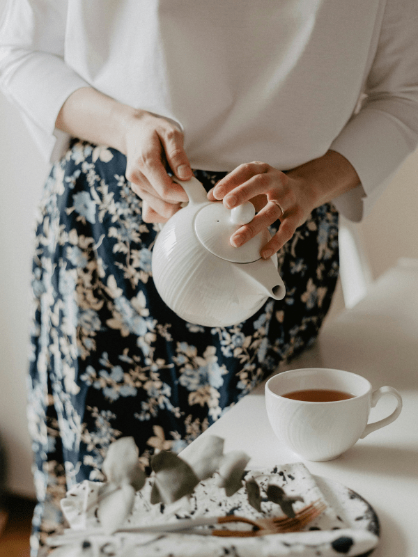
Say whether the white teacup sits closer to the lens than the floral skirt does. Answer yes or no.

Yes

What's the z-distance of the teapot lid from the camera? Reply in plain English.

It's roughly 679 millimeters from the lens.

Let me know the depth of the white ceramic teapot. Reply in plain English.

That's 672 millimeters.

The eucalyptus sprig is how far from the camera? Reply in plain English.

The camera is 581 millimeters from the eucalyptus sprig.

Verify: the gold fork at pixel column 197, row 522 has smaller depth from the camera than the spot at pixel column 350, row 414. Answer yes or no.

Yes

How much distance separates the camera from the spot at pixel column 302, row 349? Reply in plain English.

That's 1011 millimeters.

quick q: the spot at pixel column 112, row 41 under 500 millimeters from the cam? Answer yes or no.

No

